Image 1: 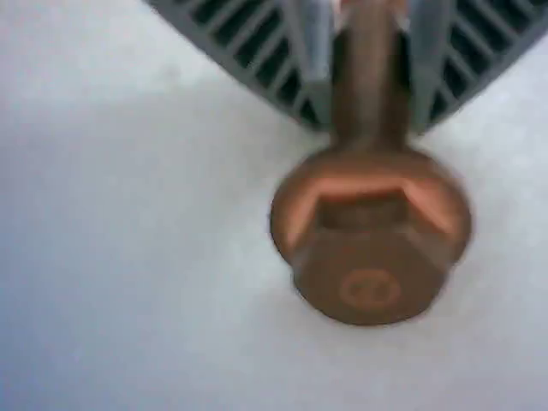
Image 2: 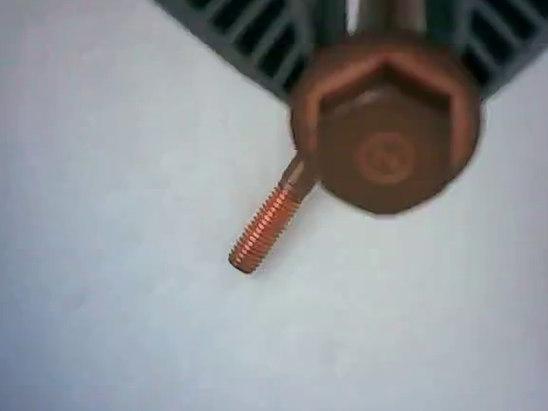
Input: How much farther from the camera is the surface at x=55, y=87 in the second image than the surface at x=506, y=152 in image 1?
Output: 0.137 m
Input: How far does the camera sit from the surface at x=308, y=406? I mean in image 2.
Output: 0.213 m
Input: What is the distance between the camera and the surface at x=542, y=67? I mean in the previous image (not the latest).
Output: 0.073 m
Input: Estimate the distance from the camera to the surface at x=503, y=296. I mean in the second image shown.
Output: 0.209 m
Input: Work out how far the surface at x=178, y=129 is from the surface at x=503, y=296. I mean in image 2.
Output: 0.178 m
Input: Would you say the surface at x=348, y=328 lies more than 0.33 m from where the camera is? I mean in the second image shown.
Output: no
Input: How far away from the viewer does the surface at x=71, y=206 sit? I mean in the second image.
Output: 0.221 m
